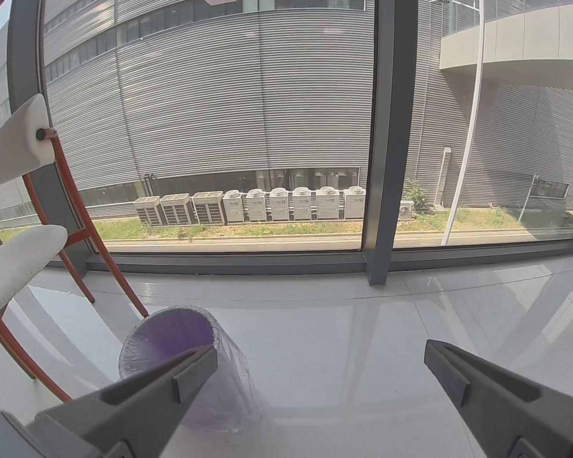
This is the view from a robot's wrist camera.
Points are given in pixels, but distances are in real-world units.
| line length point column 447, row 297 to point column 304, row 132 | 30 inches |
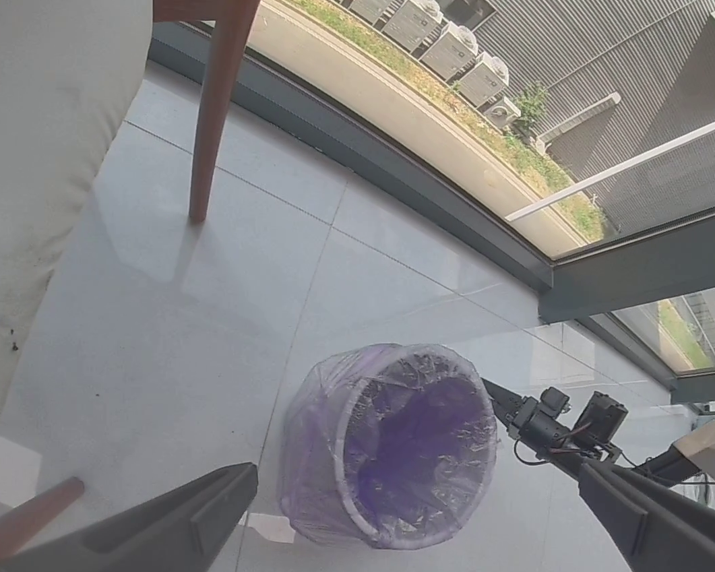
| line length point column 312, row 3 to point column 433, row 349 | 21 inches |
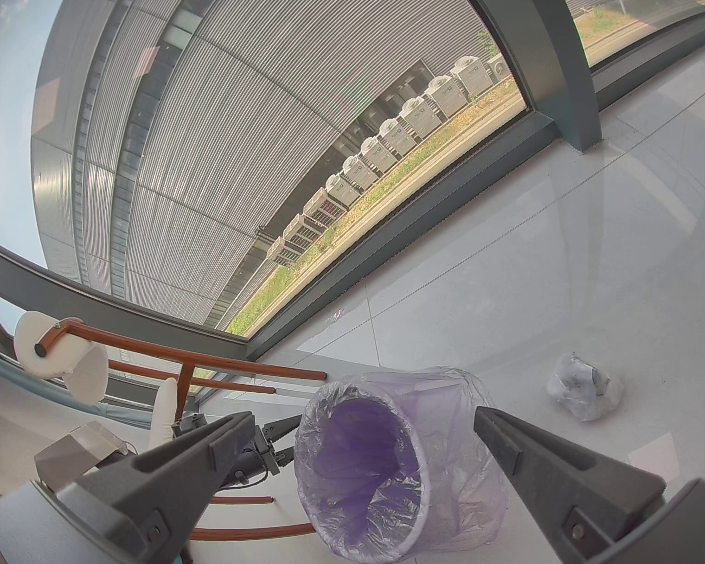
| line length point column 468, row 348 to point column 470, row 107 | 19 inches |
